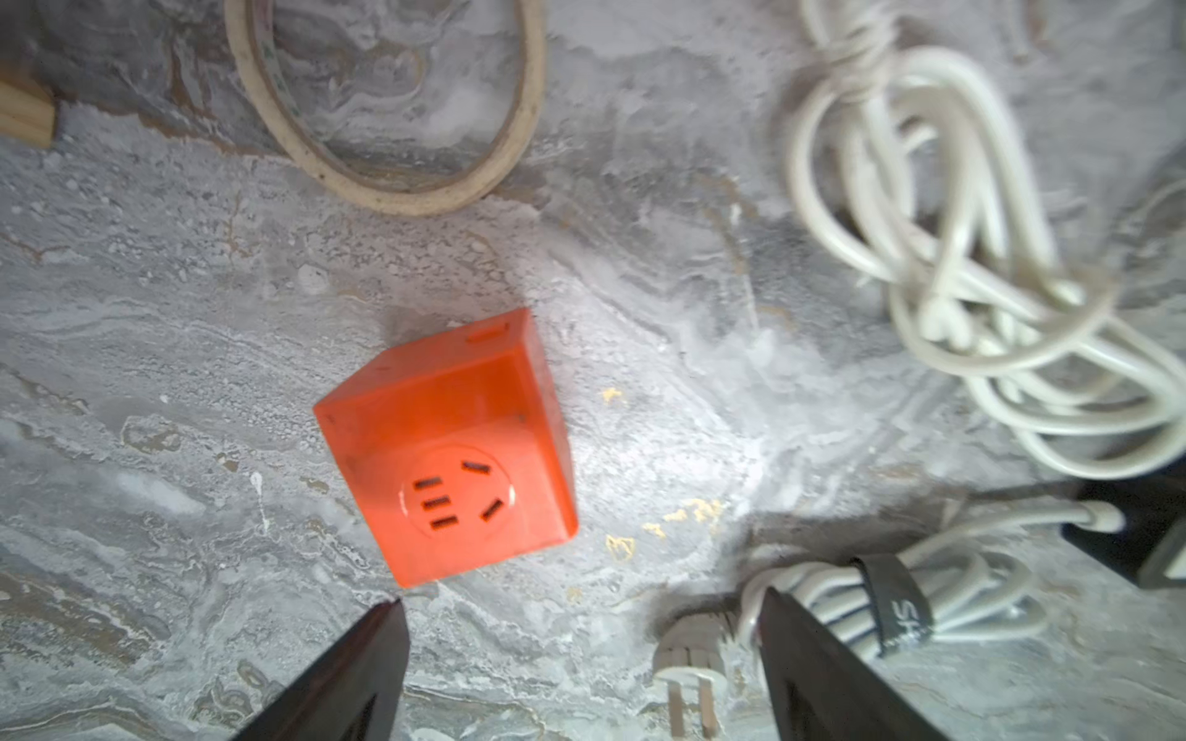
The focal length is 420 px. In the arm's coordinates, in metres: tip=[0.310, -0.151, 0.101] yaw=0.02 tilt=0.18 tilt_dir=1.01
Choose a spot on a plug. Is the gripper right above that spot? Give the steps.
Plug: at (689, 665)
Going straight down, the gripper lands at: (572, 526)
Error right in the picture ≈ 0.054 m
Error up in the picture ≈ -0.096 m
Picture right, in the arm's axes = (cos(yaw), sin(yaw)) = (cos(0.02), sin(0.02)) = (1.000, 0.020)
Picture up, in the arm's axes = (-sin(yaw), cos(yaw)) = (-0.020, 1.000)
Move = error right × picture right + error up × picture up = 0.054 × (1.000, 0.020) + (-0.096) × (-0.020, 1.000) = (0.056, -0.095) m
Target = tip + move = (0.310, -0.151) + (0.056, -0.095) = (0.366, -0.246) m
Length of the move = √(0.056² + (-0.095)²) = 0.110 m
Lined up (within 0.02 m)? 0.110 ≥ 0.02, so no
